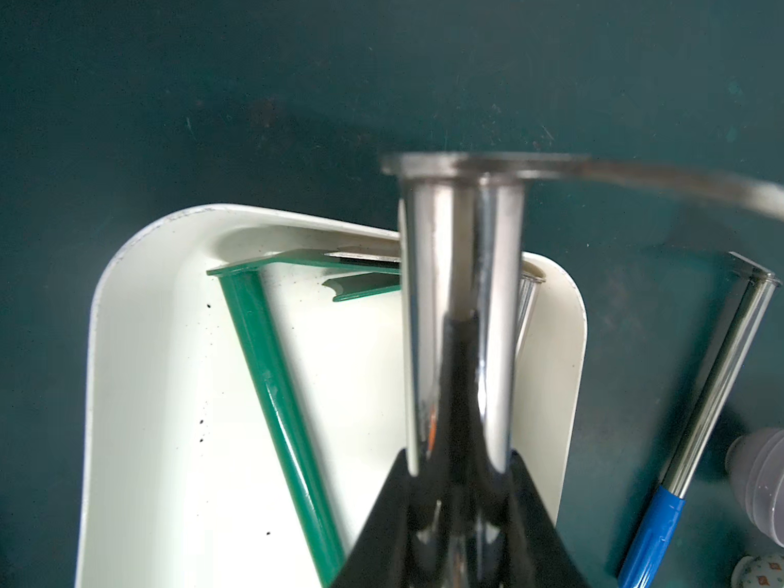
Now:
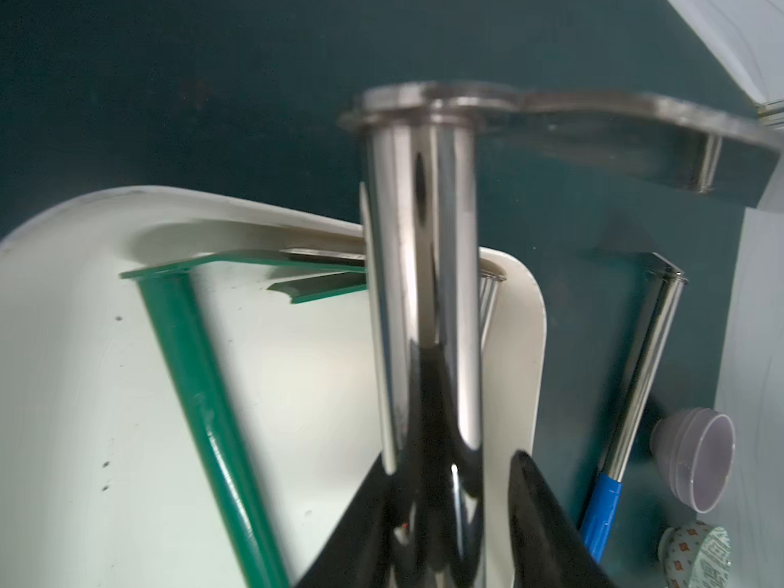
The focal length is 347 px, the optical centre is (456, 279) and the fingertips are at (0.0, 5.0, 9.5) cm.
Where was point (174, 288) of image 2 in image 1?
[247, 283]
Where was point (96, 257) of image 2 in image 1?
[190, 256]
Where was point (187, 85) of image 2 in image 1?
[258, 108]
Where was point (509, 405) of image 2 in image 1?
[542, 412]
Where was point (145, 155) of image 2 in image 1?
[221, 170]
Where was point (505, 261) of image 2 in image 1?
[544, 263]
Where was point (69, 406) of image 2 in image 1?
[174, 374]
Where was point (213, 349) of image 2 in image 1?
[277, 335]
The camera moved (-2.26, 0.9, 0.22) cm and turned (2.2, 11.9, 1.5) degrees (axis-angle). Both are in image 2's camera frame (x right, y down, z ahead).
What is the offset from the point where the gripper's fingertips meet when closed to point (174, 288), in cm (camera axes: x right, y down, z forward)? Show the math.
Match in image 1: (247, 283)
Lens distortion: small
Corrected for the turn = (247, 283) rotated by (-2.2, -11.9, -1.5) degrees = (133, 306)
Disparity in x = 133 - 174 = -41 px
Pixels from centre = 133 - 456 = -323 px
Depth = (focal length × move right - pixels from centre × move ahead) / disparity = (347 × (-2.26) - (-323) × 0.22) / (-41) = (-784.22 - (-71.06)) / (-41) = -713.16 / (-41) = 17.4 cm
Right of the camera = (x - centre x) × depth / focal length = (174 - 456) × 17.4 / 347 = -14.1 cm
Down from the camera = (y - centre y) × depth / focal length = (288 - 279) × 17.4 / 347 = 0.5 cm
From the fingertips = (right, down, depth) - fingertips = (-14.1, 0.5, 17.4) - (0.0, 5.0, 9.5) = (-14.1, -4.5, 7.9) cm
Between the fingers? no
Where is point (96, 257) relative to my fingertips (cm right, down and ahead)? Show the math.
Match in image 1: (190, 256)
Lens distortion: small
Corrected for the turn = (190, 256) rotated by (-2.2, -11.9, -1.5) degrees = (52, 275)
Disparity in x = 52 - 96 = -44 px
Pixels from centre = 52 - 456 = -404 px
Depth = (focal length × move right - pixels from centre × move ahead) / disparity = (347 × (-2.26) - (-404) × 0.22) / (-44) = (-784.22 - (-88.88)) / (-44) = -695.34 / (-44) = 15.8 cm
Right of the camera = (x - centre x) × depth / focal length = (96 - 456) × 15.8 / 347 = -16.4 cm
Down from the camera = (y - centre y) × depth / focal length = (257 - 279) × 15.8 / 347 = -1.0 cm
From the fingertips = (right, down, depth) - fingertips = (-16.4, -1.0, 15.8) - (0.0, 5.0, 9.5) = (-16.4, -6.0, 6.3) cm
Between the fingers? no
